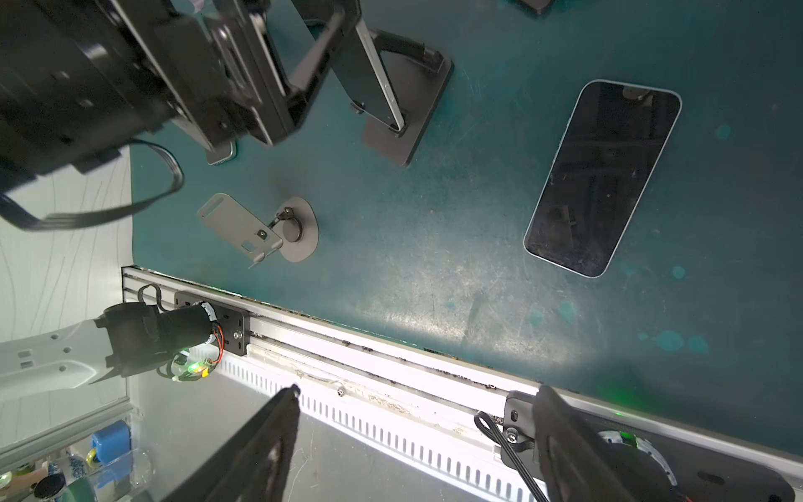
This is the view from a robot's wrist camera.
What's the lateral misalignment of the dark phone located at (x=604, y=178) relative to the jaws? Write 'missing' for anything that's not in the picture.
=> right by 161 millimeters
